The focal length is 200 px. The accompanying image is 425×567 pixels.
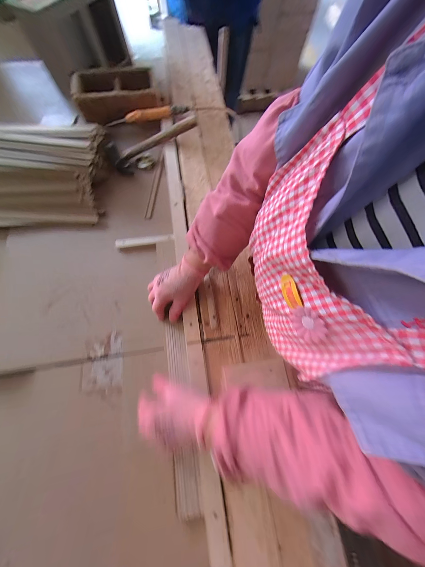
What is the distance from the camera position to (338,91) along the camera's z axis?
0.560 ft

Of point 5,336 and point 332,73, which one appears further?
point 5,336

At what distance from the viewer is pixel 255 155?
10.48 inches

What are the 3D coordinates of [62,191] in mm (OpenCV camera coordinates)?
(-385, -236, 513)

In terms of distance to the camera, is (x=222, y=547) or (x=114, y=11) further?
(x=114, y=11)

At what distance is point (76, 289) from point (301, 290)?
493 mm

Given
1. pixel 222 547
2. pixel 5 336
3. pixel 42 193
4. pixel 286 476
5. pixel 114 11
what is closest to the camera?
pixel 286 476

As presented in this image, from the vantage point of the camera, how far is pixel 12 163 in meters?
0.49

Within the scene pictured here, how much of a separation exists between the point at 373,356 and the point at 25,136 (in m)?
0.82

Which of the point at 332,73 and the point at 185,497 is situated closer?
the point at 332,73

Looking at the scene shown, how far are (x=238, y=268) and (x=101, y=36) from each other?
0.86m

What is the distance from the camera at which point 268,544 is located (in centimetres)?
32.8

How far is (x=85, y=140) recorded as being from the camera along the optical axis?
51.4 cm

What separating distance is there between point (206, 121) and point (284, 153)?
0.55m

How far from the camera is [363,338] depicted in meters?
0.17

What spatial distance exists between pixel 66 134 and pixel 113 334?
1.674 feet

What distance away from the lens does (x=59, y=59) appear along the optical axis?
580 millimetres

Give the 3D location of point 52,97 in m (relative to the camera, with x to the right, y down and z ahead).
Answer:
(-0.600, -0.696, 0.750)

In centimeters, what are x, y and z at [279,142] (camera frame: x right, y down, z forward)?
(7.5, -15.8, 22.4)

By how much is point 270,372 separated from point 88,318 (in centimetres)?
41.2

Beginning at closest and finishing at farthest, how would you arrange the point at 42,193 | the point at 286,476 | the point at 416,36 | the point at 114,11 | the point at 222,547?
the point at 416,36, the point at 286,476, the point at 222,547, the point at 42,193, the point at 114,11

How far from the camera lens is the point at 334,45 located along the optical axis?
0.554 ft

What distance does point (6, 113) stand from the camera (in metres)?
0.86
